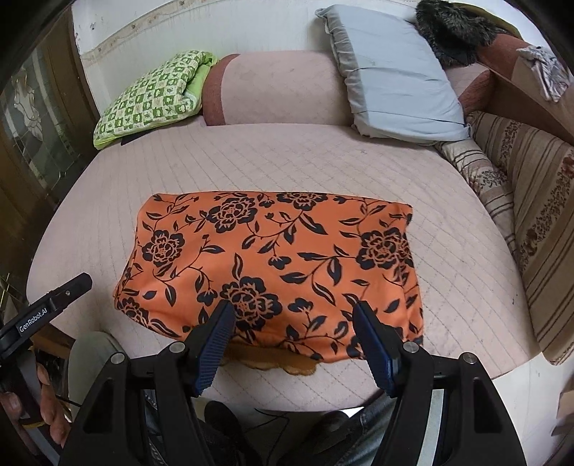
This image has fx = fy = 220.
1. I wonder if the spot at (244, 84) is further away from the camera than the spot at (473, 263).
Yes
2. Seen from the camera, which is farther off, the spot at (130, 248) or the spot at (372, 337)?
The spot at (130, 248)
3. Distance of the spot at (145, 109) from camera < 30 cm?
No
4. need distance the spot at (417, 321) to the spot at (130, 248)
Approx. 50.0 cm
5. Less than 60 cm from the camera: is that where the spot at (136, 285) is?
Yes
